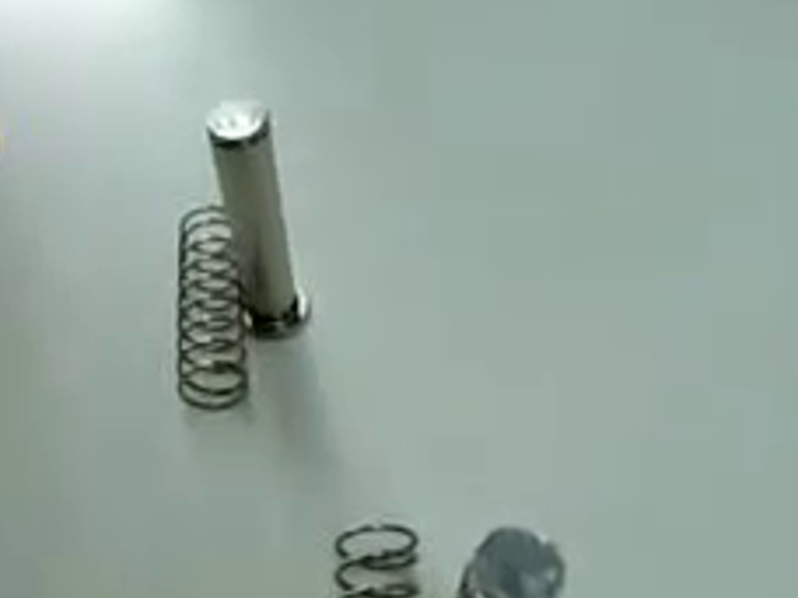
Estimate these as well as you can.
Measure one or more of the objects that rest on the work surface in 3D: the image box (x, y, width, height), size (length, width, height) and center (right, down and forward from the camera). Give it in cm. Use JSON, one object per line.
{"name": "metal pin", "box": [206, 101, 102, 238], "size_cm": [1.1, 1.0, 5.9], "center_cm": [-2.9, -1.4, 15.2]}

